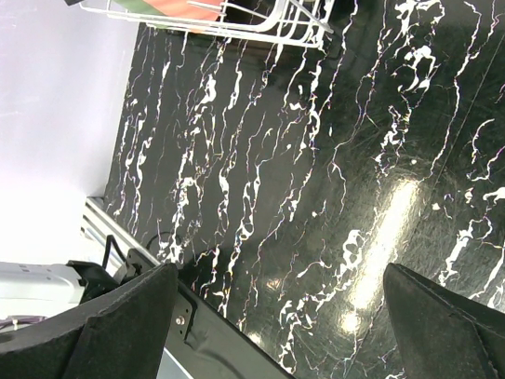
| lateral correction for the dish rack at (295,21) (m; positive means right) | +0.017 |
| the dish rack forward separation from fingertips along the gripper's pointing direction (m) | 0.377 |
